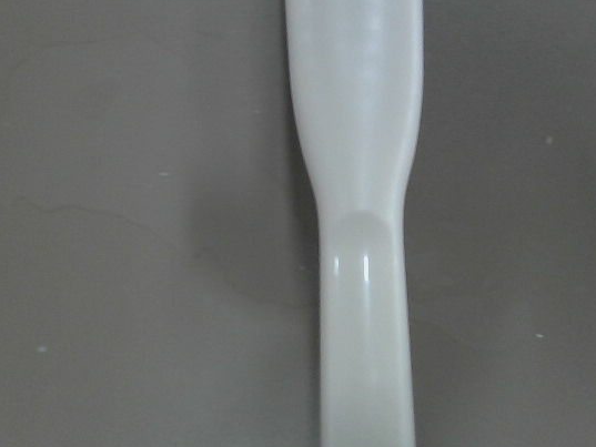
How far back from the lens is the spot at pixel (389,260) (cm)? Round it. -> I'd estimate 13 cm.
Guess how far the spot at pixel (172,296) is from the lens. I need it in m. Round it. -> Estimated at 0.23 m.
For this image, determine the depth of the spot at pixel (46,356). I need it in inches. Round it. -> 9 in from the camera.
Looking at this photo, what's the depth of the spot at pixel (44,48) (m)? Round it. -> Roughly 0.22 m.
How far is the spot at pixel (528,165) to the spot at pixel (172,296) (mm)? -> The distance is about 162 mm.
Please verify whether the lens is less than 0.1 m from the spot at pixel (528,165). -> No
